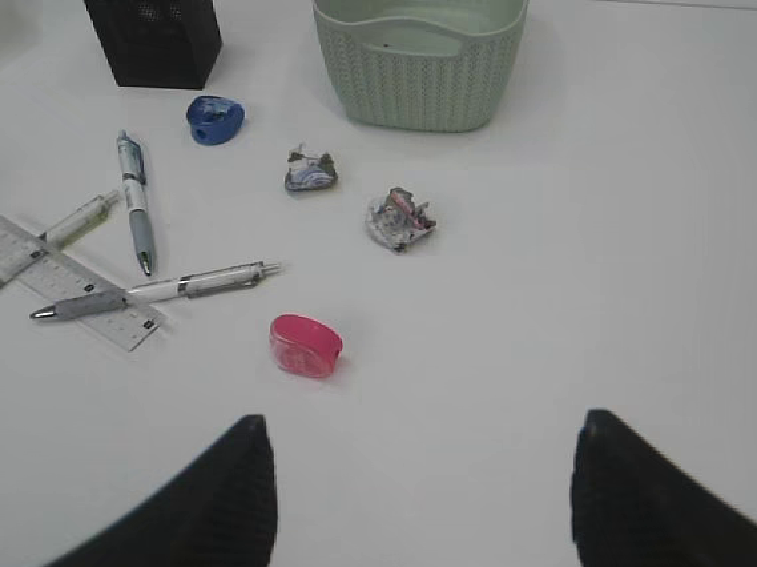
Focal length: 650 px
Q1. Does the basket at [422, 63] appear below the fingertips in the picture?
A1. no

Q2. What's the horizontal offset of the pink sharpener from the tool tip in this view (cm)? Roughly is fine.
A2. left 6

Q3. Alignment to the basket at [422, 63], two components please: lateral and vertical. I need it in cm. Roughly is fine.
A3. right 1, up 3

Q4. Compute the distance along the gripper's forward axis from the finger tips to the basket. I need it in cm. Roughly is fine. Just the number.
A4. 40

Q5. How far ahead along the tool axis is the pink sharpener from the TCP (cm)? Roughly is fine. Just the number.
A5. 21

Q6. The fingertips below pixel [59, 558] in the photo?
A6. no

